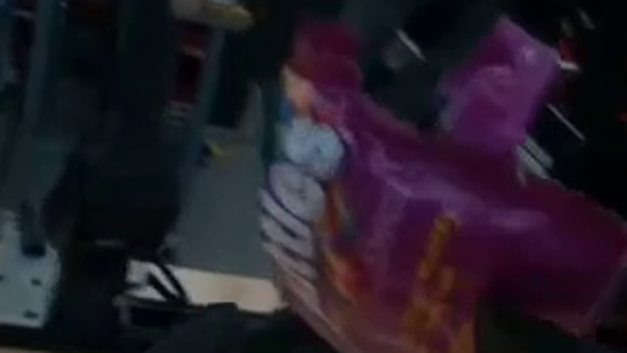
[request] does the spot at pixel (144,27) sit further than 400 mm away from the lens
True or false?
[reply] True
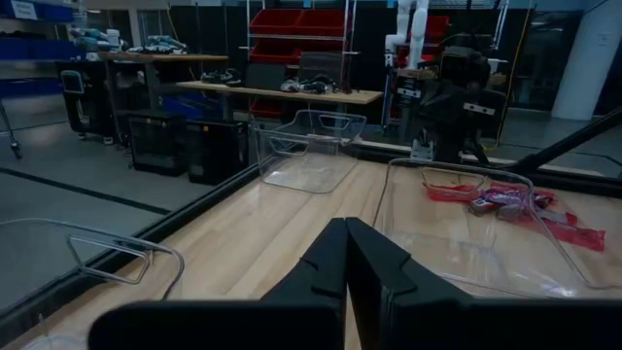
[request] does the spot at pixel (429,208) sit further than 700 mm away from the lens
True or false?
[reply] False
